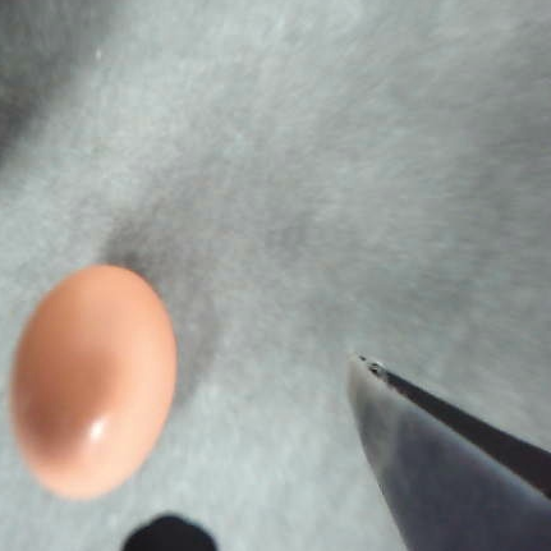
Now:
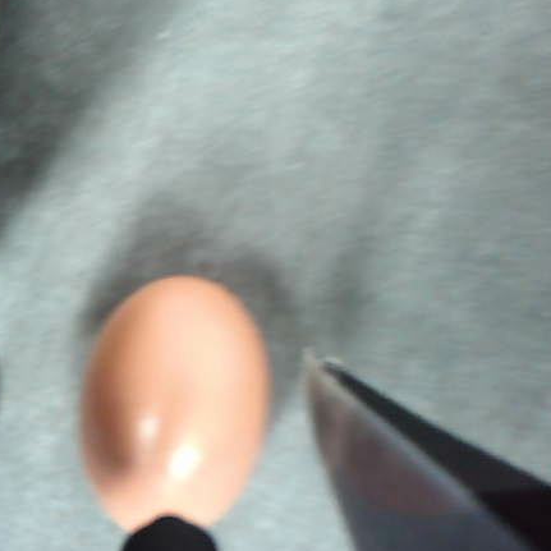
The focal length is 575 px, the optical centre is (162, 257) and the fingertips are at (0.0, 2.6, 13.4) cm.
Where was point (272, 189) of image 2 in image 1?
[190, 190]
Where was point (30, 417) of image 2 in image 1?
out of view
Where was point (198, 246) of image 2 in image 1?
[125, 241]
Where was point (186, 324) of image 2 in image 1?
[103, 305]
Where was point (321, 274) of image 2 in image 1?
[230, 263]
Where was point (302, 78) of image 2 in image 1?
[216, 93]
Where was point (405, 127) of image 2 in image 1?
[305, 134]
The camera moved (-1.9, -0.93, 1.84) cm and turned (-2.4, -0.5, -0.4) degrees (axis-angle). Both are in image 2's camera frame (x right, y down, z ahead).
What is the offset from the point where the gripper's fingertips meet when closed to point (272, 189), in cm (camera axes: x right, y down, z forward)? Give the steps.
In image 1: (190, 190)
Lens distortion: small
Corrected for the turn = (190, 190) rotated by (2.4, 0.5, 0.4) degrees = (196, 166)
Parallax in x = 196 − 272 = -76 px
Pixels from centre = 196 − 162 = 34 px
Depth = (focal length × move right − pixels from centre × move ahead) / parallax = (575 × (-1.9) − 34 × 1.84) / (-76) = (-1092.5 − 62.56) / (-76) = -1155.06 / (-76) = 15.2 cm
Right of the camera = (x − centre x) × depth / focal length = (272 − 162) × 15.2 / 575 = 2.9 cm
Down from the camera = (y − centre y) × depth / focal length = (189 − 257) × 15.2 / 575 = -1.8 cm
From the fingertips = (right, down, depth) − fingertips = (2.9, -1.8, 15.2) − (0.0, 2.6, 13.4) = (2.9, -4.4, 1.8) cm
If I closed now, would that point be between the fingertips? no
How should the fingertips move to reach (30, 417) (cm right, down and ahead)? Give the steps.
In image 1: out of view, so can't triangulate
Depth ≈ 15.6 cm
Right of the camera = (x − centre x) × depth / focal length = (30 − 162) × 15.6 / 575 = -3.6 cm
Down from the camera = (y − centre y) × depth / focal length = (417 − 257) × 15.6 / 575 = 4.3 cm
From the fingertips = (right, down, depth) − fingertips = (-3.6, 4.3, 15.6) − (0.0, 2.6, 13.4) = (-3.6, 1.7, 2.2) cm
If I closed now, would that point be between the fingertips? no
